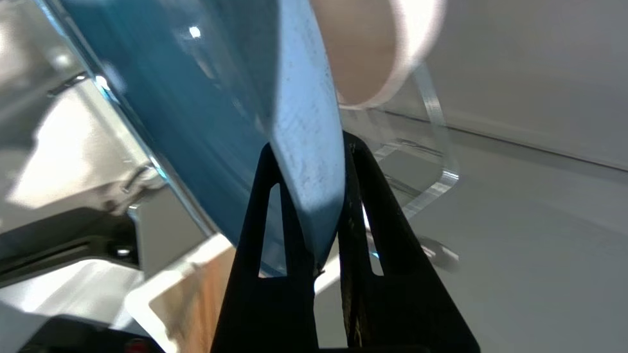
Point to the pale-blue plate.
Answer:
(231, 60)

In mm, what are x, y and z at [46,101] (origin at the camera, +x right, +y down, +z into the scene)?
(-470, -131, 692)

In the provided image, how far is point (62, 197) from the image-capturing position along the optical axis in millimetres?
750

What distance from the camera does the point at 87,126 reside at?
0.732 m

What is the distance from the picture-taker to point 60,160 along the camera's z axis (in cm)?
73.1

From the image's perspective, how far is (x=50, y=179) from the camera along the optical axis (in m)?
0.733

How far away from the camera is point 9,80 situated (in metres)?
0.655

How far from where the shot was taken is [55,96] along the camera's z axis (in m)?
0.696

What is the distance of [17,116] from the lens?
67.9 cm

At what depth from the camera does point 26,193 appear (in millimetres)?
722
